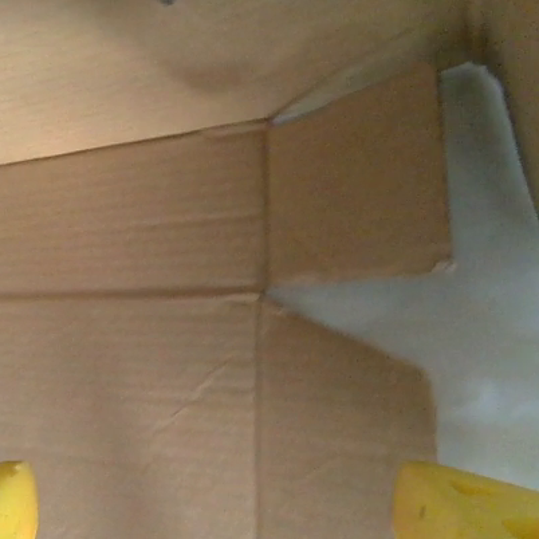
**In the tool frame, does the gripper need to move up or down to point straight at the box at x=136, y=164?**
up

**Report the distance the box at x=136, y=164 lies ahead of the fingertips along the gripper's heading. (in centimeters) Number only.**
10.2

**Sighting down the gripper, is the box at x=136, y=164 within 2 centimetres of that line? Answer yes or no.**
no

